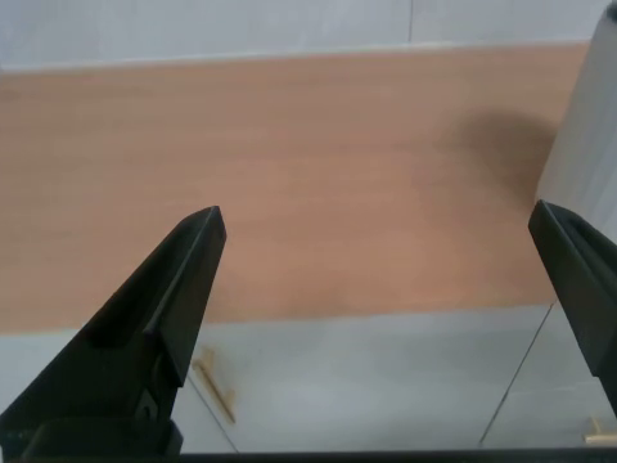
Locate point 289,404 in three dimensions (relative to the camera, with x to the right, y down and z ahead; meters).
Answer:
(-0.024, 0.225, 0.535)

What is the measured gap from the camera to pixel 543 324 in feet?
1.294

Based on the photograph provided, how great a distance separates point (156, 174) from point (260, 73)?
0.295m

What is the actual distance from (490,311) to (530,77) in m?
0.465

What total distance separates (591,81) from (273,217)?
0.312 metres

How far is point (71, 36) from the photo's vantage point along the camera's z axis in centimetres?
79.2

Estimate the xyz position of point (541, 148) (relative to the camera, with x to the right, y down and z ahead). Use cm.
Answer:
(29.3, -10.5, 49.0)

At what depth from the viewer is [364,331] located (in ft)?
1.291

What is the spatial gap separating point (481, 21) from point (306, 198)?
549 millimetres

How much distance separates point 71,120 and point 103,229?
10.93 inches

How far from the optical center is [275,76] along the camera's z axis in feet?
2.287

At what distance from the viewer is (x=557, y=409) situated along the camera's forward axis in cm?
58.4

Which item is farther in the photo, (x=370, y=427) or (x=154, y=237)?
(x=370, y=427)

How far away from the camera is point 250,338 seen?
0.399 metres

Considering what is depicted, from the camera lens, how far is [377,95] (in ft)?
2.040

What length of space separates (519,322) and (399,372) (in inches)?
5.89

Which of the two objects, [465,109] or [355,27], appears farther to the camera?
[355,27]

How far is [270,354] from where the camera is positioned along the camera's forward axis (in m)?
0.426

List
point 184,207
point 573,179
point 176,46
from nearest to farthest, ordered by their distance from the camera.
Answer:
point 573,179 → point 184,207 → point 176,46

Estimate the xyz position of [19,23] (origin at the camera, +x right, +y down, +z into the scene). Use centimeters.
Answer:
(-51.4, -37.2, 77.9)

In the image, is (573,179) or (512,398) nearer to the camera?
(573,179)

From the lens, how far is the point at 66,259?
0.418 metres

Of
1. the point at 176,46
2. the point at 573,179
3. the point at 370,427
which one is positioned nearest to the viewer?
the point at 573,179
